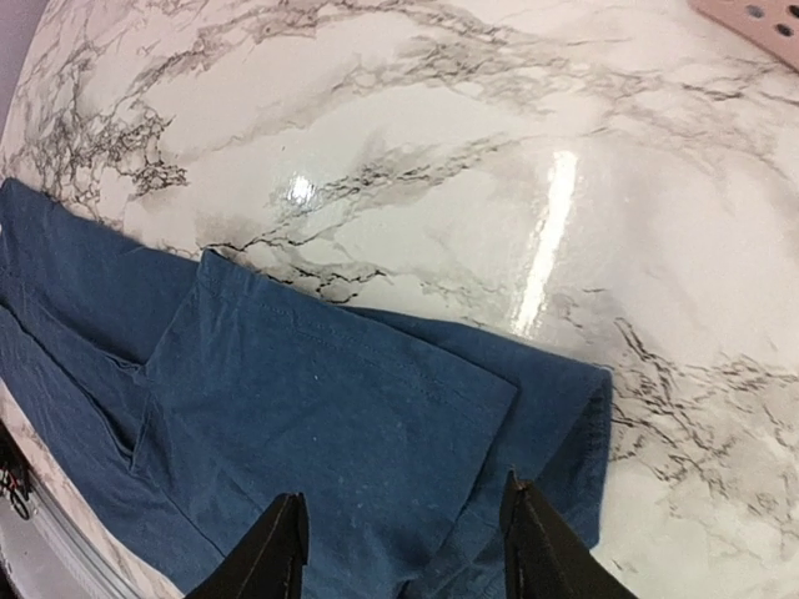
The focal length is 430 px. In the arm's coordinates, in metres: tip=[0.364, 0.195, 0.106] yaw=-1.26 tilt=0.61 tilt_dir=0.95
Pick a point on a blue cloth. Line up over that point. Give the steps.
Blue cloth: pixel (192, 392)
Where the gripper would land: (463, 433)
Error right in the picture ≈ -0.153 m
Error up in the picture ≈ 0.002 m
Picture right, in the arm's axes = (cos(yaw), sin(yaw)) = (cos(-1.26), sin(-1.26)) = (0.306, -0.952)
Picture up, in the arm's axes = (-sin(yaw), cos(yaw)) = (0.952, 0.306)
Move = error right · picture right + error up · picture up = -0.153 · (0.306, -0.952) + 0.002 · (0.952, 0.306) = (-0.045, 0.146) m
Goal = tip + move = (0.364, 0.195) + (-0.045, 0.146) = (0.319, 0.341) m
Length of the move = √((-0.045)² + 0.146²) = 0.153 m
Lined up before the move (within 0.02 m)? 0.153 ≥ 0.02, so no
